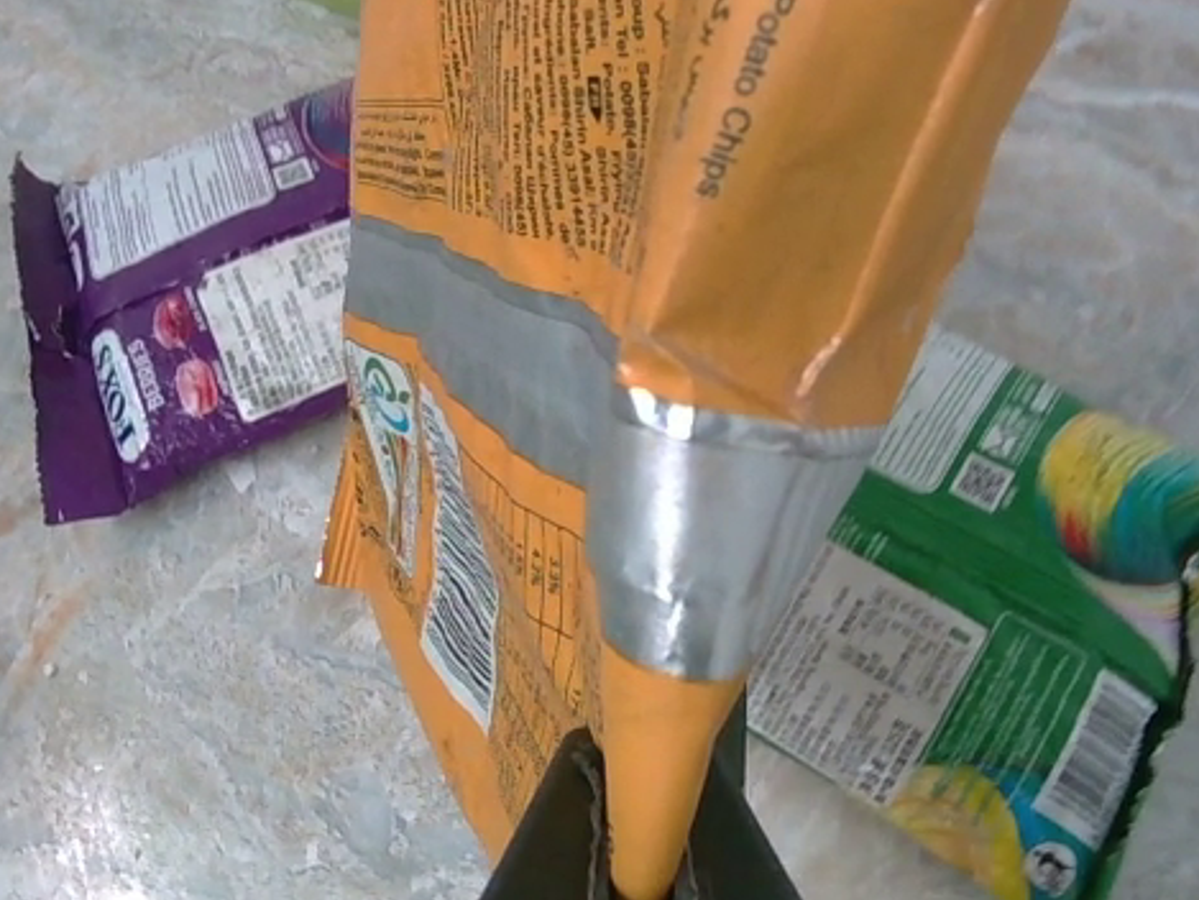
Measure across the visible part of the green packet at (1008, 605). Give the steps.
Real span ≈ 11.5 cm
Opposite edges: (911, 831), (1092, 411)
Apparent span = sqrt((1092 - 911)^2 + (831 - 411)^2) = 457 px
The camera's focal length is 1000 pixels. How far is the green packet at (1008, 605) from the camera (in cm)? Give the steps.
Distance = focal length * real span / apparent span = 1000 * 11.5 / 457 = 25.2 cm
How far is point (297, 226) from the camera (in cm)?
30.6
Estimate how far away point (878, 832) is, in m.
0.241
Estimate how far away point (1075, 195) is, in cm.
32.8
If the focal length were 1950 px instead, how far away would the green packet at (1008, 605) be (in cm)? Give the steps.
Distance = focal length * real span / apparent span = 1950 * 11.5 / 457 = 49.1 cm
